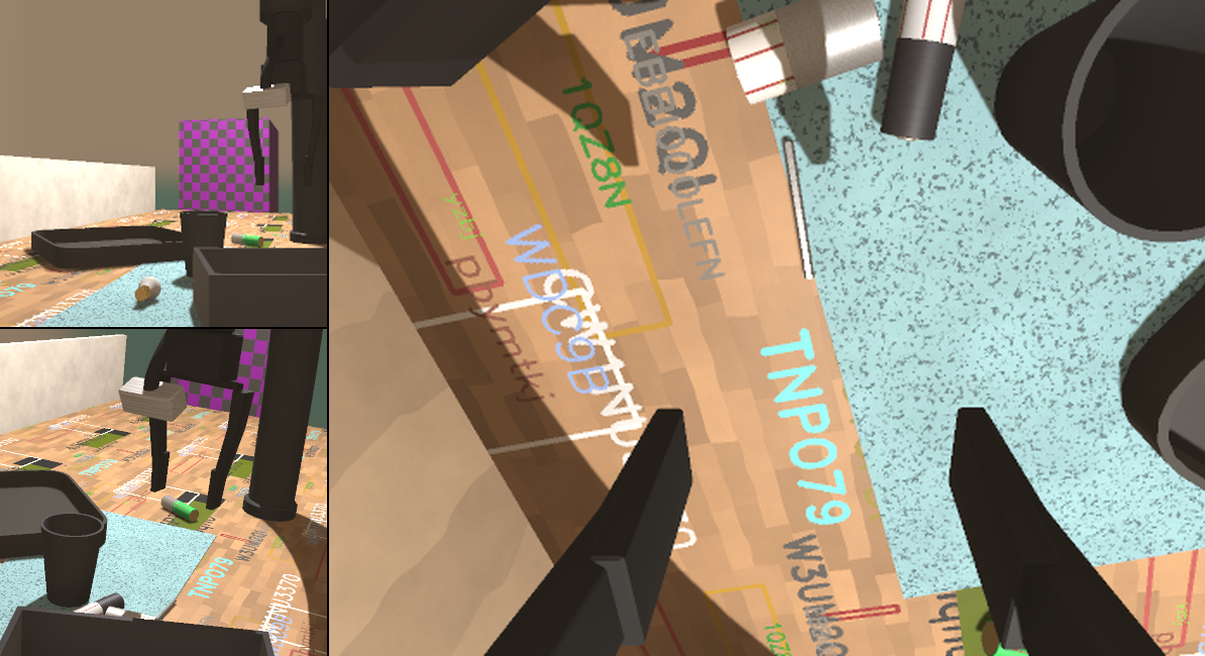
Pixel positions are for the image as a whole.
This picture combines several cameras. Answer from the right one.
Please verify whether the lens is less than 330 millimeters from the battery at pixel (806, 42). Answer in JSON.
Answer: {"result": true}
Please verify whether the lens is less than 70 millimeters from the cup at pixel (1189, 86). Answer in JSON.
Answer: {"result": false}
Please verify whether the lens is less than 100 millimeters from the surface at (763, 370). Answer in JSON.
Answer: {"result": false}
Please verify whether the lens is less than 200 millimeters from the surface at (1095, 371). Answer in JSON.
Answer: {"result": false}
